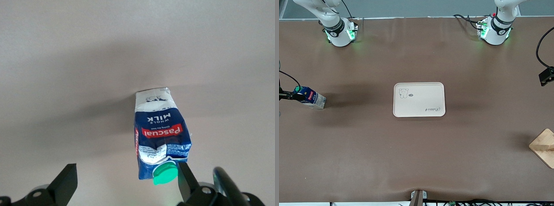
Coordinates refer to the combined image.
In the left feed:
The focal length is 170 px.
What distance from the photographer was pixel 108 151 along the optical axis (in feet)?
1.466

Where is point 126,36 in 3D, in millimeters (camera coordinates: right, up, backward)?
(-22, 130, -334)

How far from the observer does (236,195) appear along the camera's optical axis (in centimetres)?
9.6

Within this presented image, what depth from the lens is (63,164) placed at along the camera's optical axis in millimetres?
466

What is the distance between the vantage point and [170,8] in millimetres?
314

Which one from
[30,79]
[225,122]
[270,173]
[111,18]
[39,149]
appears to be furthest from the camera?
[270,173]

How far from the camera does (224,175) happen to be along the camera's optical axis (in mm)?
115

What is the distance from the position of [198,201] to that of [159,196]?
483 mm

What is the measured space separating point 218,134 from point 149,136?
11.03 inches

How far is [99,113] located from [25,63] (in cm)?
18.4

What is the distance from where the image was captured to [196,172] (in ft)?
1.571

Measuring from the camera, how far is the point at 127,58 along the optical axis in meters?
0.351

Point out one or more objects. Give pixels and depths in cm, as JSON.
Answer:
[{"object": "milk", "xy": [161, 138], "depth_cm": 21.5}]

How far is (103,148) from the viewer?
44.3 centimetres

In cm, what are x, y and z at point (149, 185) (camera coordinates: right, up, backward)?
(3.5, -24.2, -49.8)

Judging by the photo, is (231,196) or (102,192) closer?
(231,196)

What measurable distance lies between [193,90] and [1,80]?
420mm
